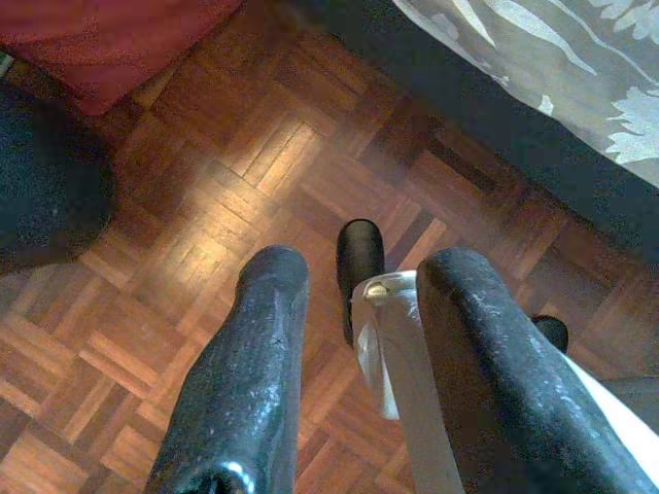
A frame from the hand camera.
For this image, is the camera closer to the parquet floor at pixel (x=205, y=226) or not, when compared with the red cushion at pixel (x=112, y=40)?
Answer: no
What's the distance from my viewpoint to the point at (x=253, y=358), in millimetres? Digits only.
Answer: 61
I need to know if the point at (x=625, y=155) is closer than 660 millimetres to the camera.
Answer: yes
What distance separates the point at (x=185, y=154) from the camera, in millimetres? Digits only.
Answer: 634
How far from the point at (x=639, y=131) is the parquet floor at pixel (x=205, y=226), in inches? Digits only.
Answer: 21.7
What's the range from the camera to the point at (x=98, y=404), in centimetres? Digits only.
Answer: 65.4
